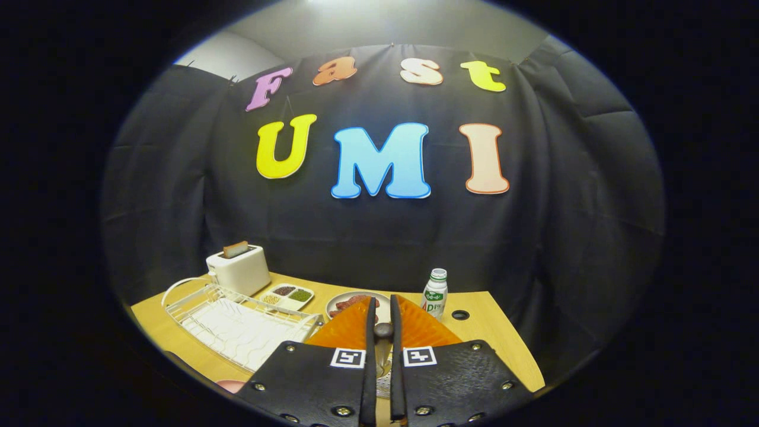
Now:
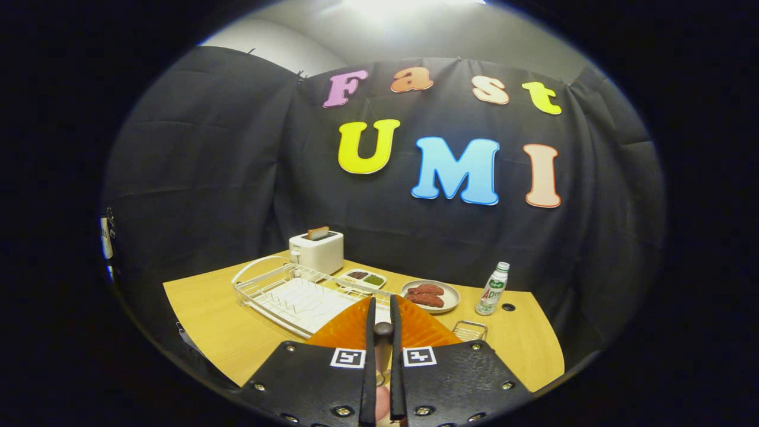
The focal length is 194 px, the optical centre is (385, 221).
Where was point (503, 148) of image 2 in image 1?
[434, 131]
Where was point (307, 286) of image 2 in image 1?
[230, 307]
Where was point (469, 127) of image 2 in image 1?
[394, 112]
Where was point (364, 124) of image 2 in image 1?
[281, 124]
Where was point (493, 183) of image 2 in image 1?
[422, 172]
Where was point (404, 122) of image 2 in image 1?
[321, 116]
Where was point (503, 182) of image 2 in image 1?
[435, 170]
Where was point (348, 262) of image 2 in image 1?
[278, 276]
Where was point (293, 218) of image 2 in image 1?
[223, 233]
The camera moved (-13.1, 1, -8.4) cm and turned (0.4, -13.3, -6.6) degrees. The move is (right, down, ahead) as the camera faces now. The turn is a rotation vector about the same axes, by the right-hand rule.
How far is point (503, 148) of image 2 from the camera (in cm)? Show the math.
In image 1: (434, 131)
Lens distortion: too large to triangulate
Depth by eye: about 62.3 cm
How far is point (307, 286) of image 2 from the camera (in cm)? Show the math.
In image 1: (230, 307)
Lens distortion: too large to triangulate
Depth by eye: about 55.4 cm
